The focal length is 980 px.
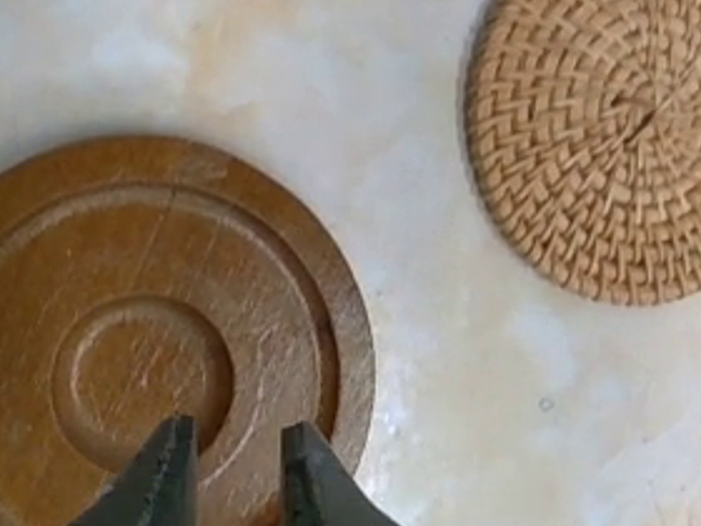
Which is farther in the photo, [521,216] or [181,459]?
[521,216]

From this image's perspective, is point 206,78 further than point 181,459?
Yes

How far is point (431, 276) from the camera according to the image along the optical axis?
0.245m

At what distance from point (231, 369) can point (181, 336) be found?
14mm

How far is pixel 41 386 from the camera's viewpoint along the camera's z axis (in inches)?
7.98

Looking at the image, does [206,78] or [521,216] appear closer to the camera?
[206,78]

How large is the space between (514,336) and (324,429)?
58mm

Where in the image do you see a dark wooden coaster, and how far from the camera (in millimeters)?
(128,376), 212 millimeters

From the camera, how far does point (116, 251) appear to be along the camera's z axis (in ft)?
0.681

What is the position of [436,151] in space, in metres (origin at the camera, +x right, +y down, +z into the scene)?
(0.020, -0.027, 0.245)

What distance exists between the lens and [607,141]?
257mm

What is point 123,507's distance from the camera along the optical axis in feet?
0.341

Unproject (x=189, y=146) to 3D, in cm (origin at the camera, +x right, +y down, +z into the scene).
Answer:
(-3.5, -2.5, 21.1)

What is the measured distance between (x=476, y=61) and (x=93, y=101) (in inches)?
3.68

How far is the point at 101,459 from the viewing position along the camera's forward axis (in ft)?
0.688

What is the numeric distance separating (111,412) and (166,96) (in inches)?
2.83

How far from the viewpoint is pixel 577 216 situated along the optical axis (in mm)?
254

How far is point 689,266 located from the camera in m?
0.268
